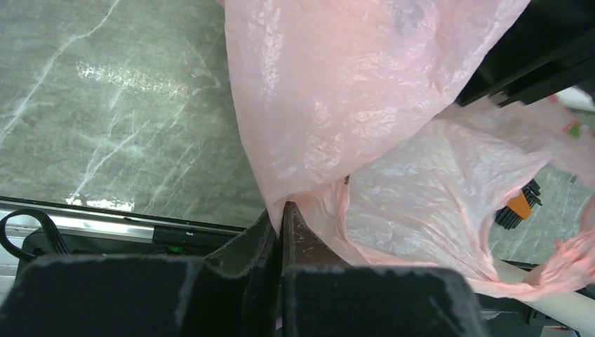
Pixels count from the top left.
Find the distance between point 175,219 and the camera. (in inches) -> Estimated at 10.1 in.
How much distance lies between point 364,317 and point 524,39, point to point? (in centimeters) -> It comes to 17.1 cm.
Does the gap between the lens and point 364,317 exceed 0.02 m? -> Yes.
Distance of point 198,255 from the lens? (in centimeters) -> Somewhere near 25.5 cm.
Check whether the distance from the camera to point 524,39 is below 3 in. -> No.
